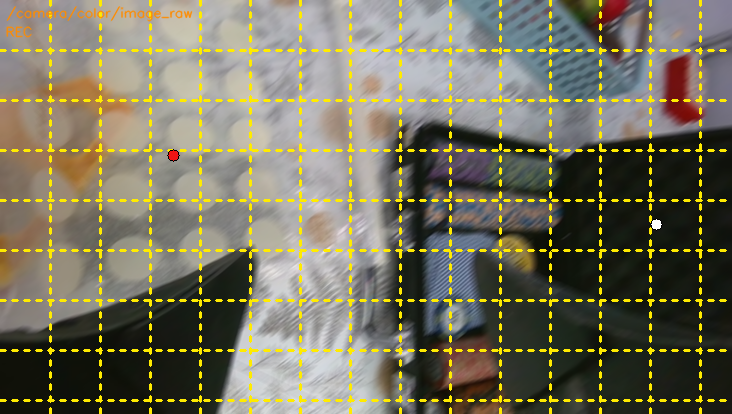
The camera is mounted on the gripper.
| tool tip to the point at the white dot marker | 38.6 centimeters |
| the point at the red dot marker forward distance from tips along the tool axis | 12.2 centimeters |
